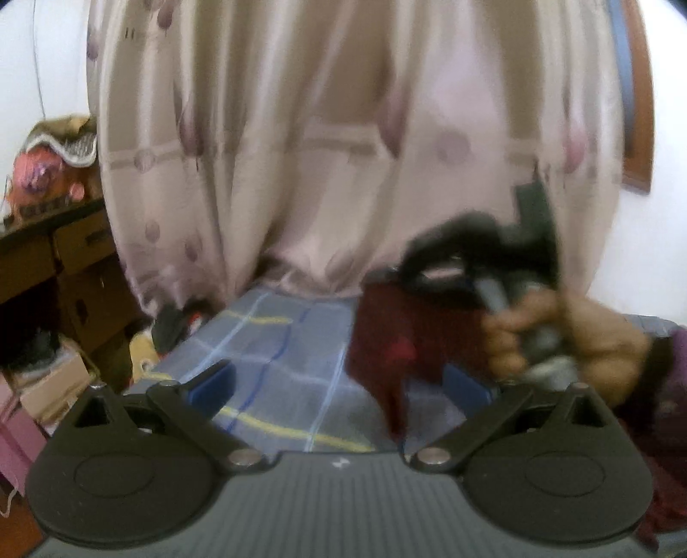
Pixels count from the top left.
What's the distance to point <451, 86> from the camera position?
about 53.7 cm
Say which is nearer to the lens: point <400, 512> or point <428, 74>.
point <400, 512>
From where this photo was taken, how far away is point <566, 57>?
about 39.3 cm
what's the real distance point <566, 57> to point <451, 86>
about 27.0 cm
Could you estimate how far point <295, 289> is from the camera?
about 65.4 cm
What depth would a depth sensor at the camera report for point <157, 413>?
about 7.6 cm
What's the camera depth reading for point <488, 442>?
about 6.5 cm
